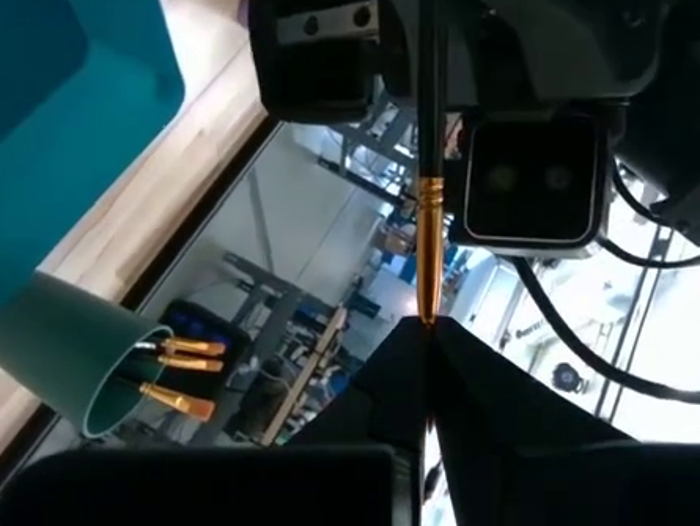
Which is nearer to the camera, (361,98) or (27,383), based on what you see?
(361,98)

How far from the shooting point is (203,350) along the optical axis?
40.8 cm

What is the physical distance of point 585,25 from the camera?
0.110 m

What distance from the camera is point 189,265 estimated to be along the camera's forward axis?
283.9cm

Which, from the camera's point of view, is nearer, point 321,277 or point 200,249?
point 200,249

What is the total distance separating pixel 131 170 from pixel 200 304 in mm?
2714

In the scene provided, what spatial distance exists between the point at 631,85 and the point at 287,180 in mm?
3515

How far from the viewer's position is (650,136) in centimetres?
19.6

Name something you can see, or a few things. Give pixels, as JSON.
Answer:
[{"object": "gold ferrule", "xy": [425, 235]}]

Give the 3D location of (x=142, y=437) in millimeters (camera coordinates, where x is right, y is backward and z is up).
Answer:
(-1145, -2932, -964)

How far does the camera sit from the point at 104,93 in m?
0.349

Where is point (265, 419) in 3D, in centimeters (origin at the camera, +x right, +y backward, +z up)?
(-47.2, -292.9, -87.9)

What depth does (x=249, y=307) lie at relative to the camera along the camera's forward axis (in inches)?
131.78

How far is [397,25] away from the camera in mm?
145

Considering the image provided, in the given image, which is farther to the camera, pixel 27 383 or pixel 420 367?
pixel 27 383

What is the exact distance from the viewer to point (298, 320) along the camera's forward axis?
10.826 feet

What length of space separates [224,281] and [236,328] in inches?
25.37

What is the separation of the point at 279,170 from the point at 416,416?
3.371 m
